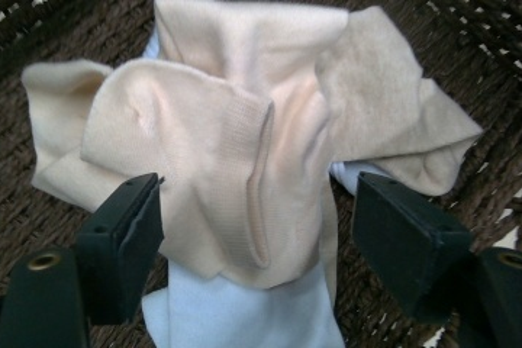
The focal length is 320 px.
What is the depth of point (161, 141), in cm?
13.1
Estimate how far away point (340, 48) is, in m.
0.17
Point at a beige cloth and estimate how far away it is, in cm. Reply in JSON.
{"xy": [284, 90], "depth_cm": 14.1}
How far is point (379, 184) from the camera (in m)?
0.09
